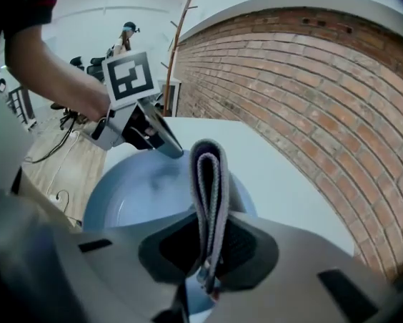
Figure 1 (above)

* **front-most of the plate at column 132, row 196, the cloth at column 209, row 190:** the cloth
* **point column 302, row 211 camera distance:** 0.21 meters
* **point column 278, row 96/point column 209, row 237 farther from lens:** point column 278, row 96
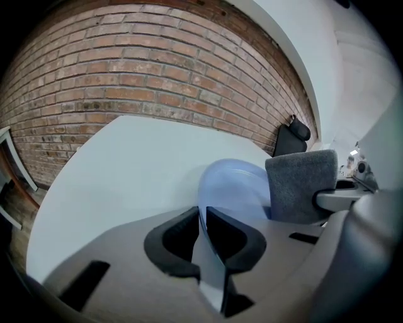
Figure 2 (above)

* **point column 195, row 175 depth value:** 0.20 meters
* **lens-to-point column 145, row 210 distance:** 0.11 meters
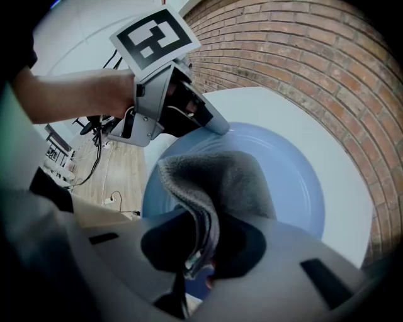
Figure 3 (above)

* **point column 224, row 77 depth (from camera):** 0.62 meters
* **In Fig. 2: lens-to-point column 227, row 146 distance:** 0.40 meters
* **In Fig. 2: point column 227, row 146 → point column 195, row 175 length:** 0.25 meters
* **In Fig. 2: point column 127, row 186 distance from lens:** 0.13 meters
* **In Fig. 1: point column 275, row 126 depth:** 0.42 meters
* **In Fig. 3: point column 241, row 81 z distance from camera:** 0.51 meters
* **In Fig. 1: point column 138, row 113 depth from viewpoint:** 0.14 meters
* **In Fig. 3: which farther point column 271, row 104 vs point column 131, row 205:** point column 131, row 205
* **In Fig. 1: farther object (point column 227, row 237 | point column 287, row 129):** point column 287, row 129
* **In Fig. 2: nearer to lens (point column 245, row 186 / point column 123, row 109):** point column 245, row 186
